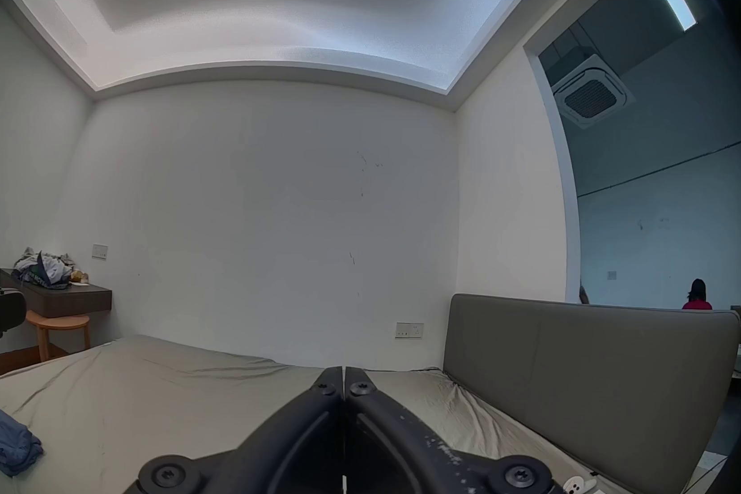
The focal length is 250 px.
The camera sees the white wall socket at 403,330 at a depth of 148 cm.
